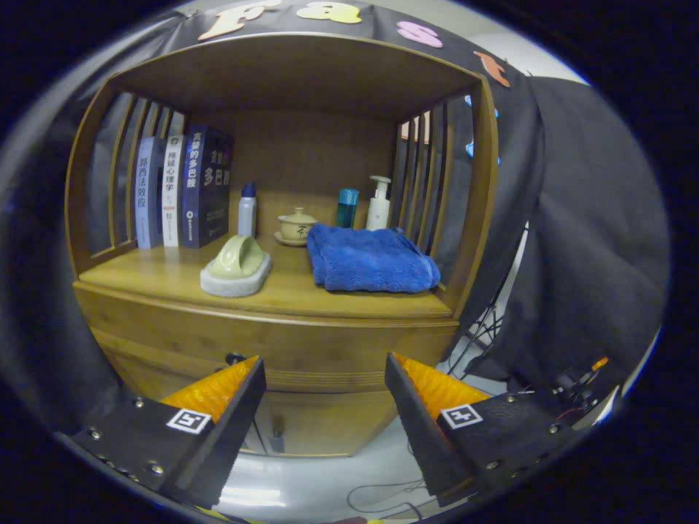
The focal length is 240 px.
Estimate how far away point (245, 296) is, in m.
0.263
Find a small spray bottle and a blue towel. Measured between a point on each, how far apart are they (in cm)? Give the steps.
Small spray bottle: pixel (377, 215), depth ~ 49.9 cm
Blue towel: pixel (365, 259), depth ~ 29.9 cm
Gap in the image plane ~ 13.5 cm
Depth gap = 49.9 - 29.9 = 20.0 cm
Distance = sqrt(gap in the image plane**2 + depth gap**2) = sqrt(13.5**2 + 20.0**2) = 24.1 cm
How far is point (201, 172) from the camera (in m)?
0.359
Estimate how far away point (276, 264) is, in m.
0.376
